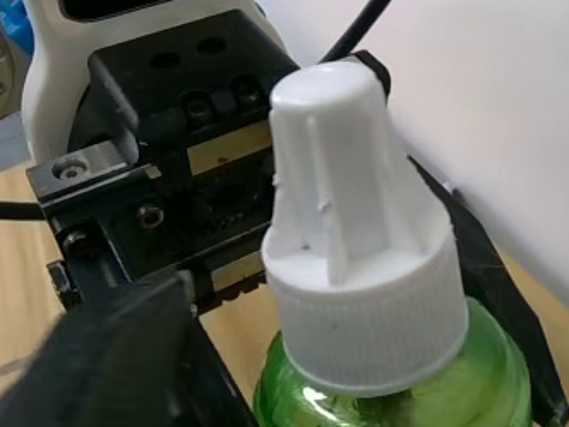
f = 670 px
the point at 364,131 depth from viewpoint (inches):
3.0
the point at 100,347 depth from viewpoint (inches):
3.1
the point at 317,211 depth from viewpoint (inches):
3.2
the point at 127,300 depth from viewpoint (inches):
3.7
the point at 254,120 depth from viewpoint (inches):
5.2
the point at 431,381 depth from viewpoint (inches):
3.6
